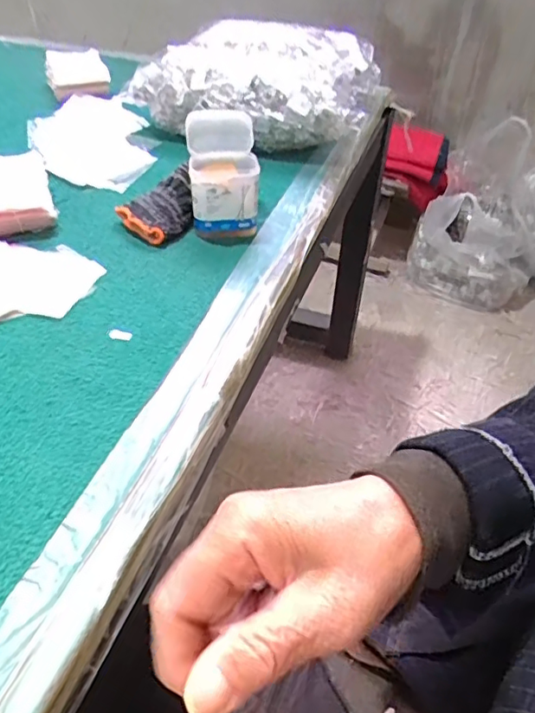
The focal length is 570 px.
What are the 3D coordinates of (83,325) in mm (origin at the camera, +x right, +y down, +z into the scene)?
(-148, -25, 457)

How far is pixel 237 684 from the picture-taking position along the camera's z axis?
19.5cm

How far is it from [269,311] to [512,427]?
9.79 inches

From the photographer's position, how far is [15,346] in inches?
17.19

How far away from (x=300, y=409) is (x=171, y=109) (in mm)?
660

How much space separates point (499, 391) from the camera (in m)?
1.35

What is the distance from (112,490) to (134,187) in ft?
1.33

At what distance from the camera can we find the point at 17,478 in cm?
34.8

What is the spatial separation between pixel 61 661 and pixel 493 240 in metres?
1.28

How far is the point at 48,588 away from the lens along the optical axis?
0.30 metres

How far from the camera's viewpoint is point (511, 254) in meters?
1.39

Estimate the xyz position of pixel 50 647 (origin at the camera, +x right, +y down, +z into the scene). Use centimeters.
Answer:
(-10.6, 14.3, 27.8)

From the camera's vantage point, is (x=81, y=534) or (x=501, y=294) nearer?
(x=81, y=534)

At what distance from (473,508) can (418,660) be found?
0.541ft

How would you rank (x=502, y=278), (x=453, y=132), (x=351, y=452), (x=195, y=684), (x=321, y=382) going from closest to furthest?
(x=195, y=684), (x=351, y=452), (x=321, y=382), (x=502, y=278), (x=453, y=132)

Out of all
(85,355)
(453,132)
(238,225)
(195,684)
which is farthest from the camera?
(453,132)

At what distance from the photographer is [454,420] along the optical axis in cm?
126.4

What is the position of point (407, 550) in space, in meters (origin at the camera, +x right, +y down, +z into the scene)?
(0.054, 0.074, 0.218)

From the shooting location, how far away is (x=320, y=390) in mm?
1245

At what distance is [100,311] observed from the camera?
473 mm

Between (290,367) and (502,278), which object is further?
(502,278)

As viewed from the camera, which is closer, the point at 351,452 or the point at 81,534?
the point at 81,534

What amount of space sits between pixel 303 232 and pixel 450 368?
871 millimetres
